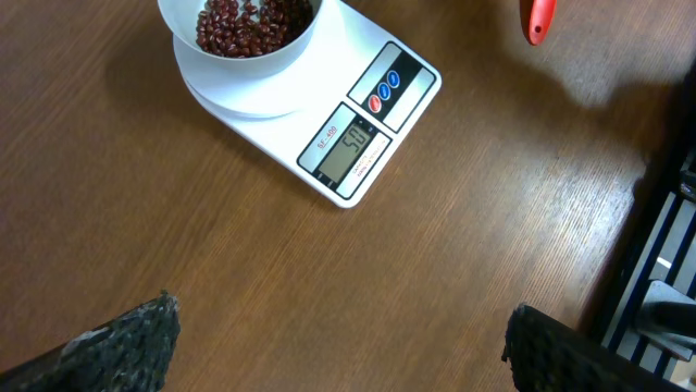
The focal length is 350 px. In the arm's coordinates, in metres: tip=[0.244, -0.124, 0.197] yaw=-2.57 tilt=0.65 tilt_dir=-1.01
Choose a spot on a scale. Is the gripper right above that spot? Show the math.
Scale: pixel (327, 114)
Where the gripper would land: (344, 283)
Gap right in the image ≈ -0.015 m
Gap up in the image ≈ 0.142 m
Image right, in the arm's axes = (cos(yaw), sin(yaw)) = (cos(-2.57), sin(-2.57)) = (-0.841, -0.541)
Image up, in the arm's axes = (-sin(yaw), cos(yaw)) = (0.541, -0.841)
Move = gap right × image right + gap up × image up = -0.015 × (-0.841, -0.541) + 0.142 × (0.541, -0.841) = (0.089, -0.111) m
Target = tip + move = (0.244, -0.124) + (0.089, -0.111) = (0.333, -0.235) m
Length of the move = √(0.089² + (-0.111)²) = 0.142 m
Lined up (within 0.02 m)? 0.142 ≥ 0.02, so no
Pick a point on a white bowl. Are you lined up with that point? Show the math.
White bowl: pixel (274, 61)
Where the gripper would land: (344, 283)
Gap right in the image ≈ -0.051 m
Gap up in the image ≈ 0.159 m
Image right, in the arm's axes = (cos(yaw), sin(yaw)) = (cos(-2.57), sin(-2.57)) = (-0.841, -0.541)
Image up, in the arm's axes = (-sin(yaw), cos(yaw)) = (0.541, -0.841)
Move = gap right × image right + gap up × image up = -0.051 × (-0.841, -0.541) + 0.159 × (0.541, -0.841) = (0.129, -0.106) m
Target = tip + move = (0.244, -0.124) + (0.129, -0.106) = (0.373, -0.230) m
Length of the move = √(0.129² + (-0.106)²) = 0.167 m
Lined up (within 0.02 m)? 0.167 ≥ 0.02, so no
